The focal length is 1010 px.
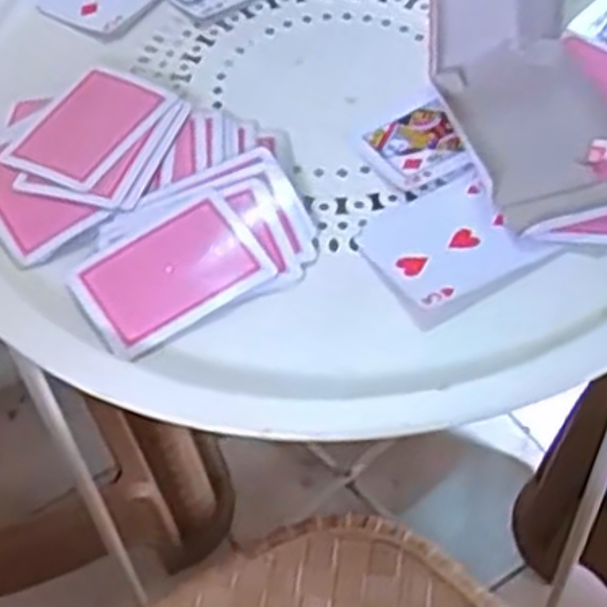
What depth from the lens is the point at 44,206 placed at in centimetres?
50.5

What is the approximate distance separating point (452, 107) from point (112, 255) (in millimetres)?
199

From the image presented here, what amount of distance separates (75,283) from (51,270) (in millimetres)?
17

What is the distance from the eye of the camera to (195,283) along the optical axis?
18.72 inches

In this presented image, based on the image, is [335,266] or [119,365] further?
[335,266]

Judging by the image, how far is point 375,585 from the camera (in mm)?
434

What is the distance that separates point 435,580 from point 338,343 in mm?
110

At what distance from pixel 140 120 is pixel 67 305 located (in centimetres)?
12.4

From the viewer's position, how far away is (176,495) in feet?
2.800

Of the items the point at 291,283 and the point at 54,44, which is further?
the point at 54,44

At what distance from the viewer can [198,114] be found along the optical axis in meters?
0.553

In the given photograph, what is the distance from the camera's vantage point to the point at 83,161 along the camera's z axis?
51.7 cm

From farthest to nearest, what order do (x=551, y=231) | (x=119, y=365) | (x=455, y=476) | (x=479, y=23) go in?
(x=455, y=476) > (x=479, y=23) > (x=551, y=231) > (x=119, y=365)

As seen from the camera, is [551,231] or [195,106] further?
[195,106]

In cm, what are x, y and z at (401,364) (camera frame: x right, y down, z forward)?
(4.3, 2.7, 44.6)

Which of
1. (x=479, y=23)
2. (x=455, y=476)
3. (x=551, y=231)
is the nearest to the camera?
(x=551, y=231)

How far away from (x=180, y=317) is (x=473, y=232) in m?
0.147

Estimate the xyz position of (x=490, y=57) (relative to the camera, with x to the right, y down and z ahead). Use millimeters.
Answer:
(105, -138, 569)

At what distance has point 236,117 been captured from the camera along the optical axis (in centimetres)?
55.6

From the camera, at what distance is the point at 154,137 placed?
1.741ft

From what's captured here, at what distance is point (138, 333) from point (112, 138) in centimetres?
12.2

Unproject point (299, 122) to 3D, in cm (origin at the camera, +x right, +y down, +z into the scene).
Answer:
(-0.2, -9.8, 54.4)

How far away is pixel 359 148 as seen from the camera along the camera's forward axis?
53.2 centimetres
